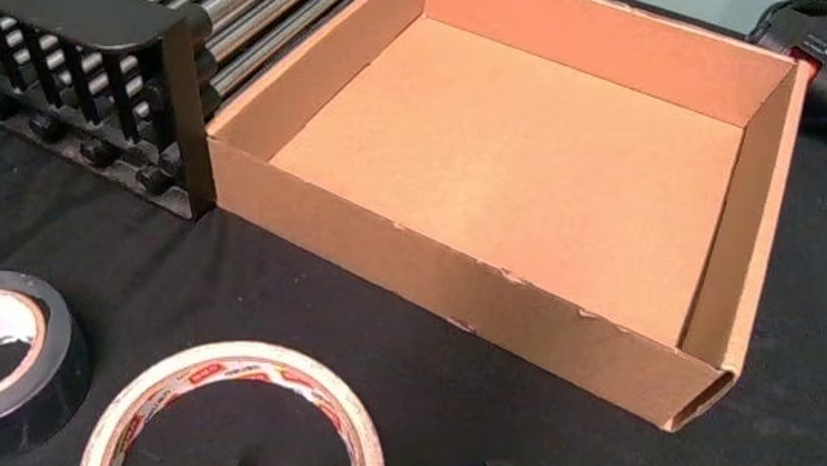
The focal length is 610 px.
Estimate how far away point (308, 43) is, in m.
0.27
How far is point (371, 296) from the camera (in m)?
0.24
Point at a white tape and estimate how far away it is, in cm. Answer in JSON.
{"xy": [199, 366], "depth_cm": 20.7}
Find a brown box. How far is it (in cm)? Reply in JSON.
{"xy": [537, 157], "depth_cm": 29.0}
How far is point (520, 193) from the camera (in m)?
0.27
